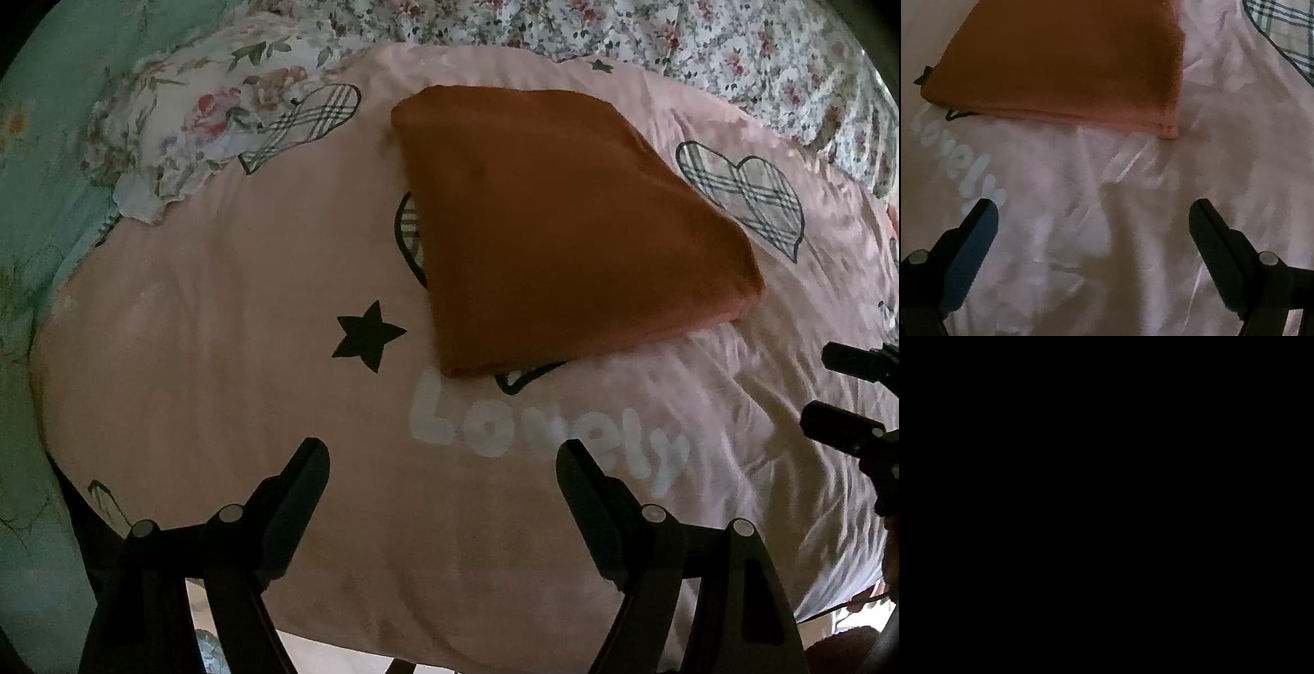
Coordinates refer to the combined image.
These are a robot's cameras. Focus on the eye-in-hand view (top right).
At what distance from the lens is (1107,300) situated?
152 millimetres

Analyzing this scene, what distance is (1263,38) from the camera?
8.69 inches

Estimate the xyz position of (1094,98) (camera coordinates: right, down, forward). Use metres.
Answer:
(-0.009, -0.048, 0.184)

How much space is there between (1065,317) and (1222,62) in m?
0.23

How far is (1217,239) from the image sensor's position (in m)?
0.09

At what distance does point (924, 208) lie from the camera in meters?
0.20

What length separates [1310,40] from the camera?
0.20 m

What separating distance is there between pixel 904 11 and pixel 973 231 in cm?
53.2

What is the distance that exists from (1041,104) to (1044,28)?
0.249 ft

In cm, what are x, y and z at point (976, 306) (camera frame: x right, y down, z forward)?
(-9.2, 10.5, 16.5)

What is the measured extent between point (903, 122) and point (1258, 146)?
34.5cm

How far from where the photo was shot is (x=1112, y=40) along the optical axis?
0.19 metres

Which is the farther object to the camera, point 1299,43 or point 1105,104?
point 1299,43

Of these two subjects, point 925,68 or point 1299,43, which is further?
point 925,68

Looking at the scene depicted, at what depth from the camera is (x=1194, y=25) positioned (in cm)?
23.6

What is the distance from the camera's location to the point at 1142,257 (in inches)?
6.29

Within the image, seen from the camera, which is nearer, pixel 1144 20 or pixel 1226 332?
pixel 1226 332
